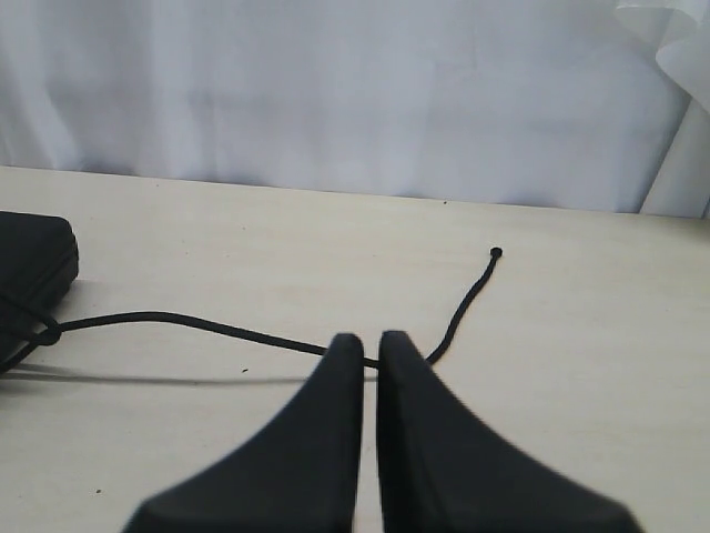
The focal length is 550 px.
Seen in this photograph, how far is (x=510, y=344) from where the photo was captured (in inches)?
18.40

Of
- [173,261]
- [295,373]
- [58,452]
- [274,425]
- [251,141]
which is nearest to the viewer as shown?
[274,425]

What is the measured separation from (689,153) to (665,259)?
156mm

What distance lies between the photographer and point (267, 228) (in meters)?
0.62

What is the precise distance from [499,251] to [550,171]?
17.9 cm

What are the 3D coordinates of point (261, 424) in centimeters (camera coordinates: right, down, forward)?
(-6.2, 12.1, 36.9)

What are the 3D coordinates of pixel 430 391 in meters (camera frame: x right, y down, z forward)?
(0.012, 0.024, 0.089)

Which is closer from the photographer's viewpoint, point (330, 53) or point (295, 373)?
point (295, 373)

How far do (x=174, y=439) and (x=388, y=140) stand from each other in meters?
0.46

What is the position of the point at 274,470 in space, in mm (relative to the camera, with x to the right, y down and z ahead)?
(-9, 26, 64)

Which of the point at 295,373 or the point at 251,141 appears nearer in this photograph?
the point at 295,373

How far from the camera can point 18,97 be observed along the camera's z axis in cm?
67.2

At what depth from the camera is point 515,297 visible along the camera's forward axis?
1.756ft

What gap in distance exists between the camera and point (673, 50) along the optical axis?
0.62 metres

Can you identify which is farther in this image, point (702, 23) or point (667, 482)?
point (702, 23)

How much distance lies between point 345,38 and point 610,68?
0.32 m

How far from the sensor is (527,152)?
2.314ft

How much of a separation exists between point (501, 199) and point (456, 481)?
27.83 inches

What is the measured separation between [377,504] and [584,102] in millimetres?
548

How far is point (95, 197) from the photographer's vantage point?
654 millimetres

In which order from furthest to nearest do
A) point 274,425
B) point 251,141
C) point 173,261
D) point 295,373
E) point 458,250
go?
point 251,141 > point 458,250 > point 173,261 > point 295,373 > point 274,425

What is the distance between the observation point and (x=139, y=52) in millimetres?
648

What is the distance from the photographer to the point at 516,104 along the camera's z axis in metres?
0.67
